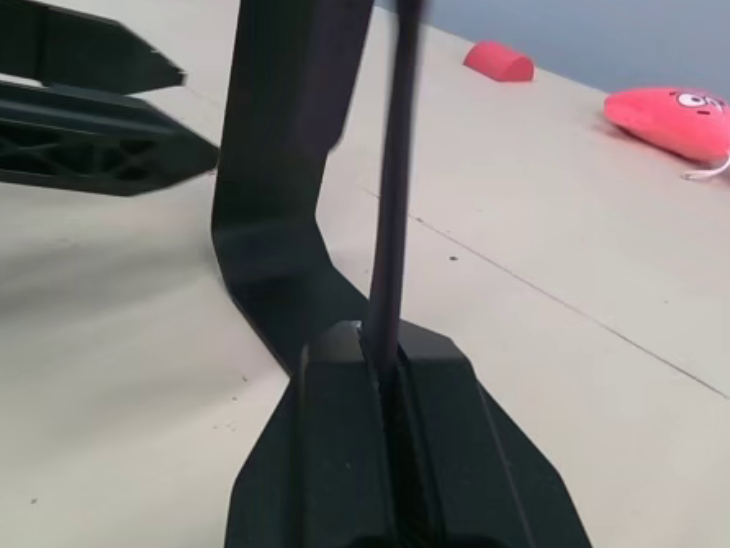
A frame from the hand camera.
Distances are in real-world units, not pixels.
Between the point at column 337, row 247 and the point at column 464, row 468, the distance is 0.245 m.
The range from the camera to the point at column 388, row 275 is 0.082 m.
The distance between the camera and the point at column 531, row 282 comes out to 0.317 m.
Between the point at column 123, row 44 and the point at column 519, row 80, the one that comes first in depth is the point at column 123, row 44.
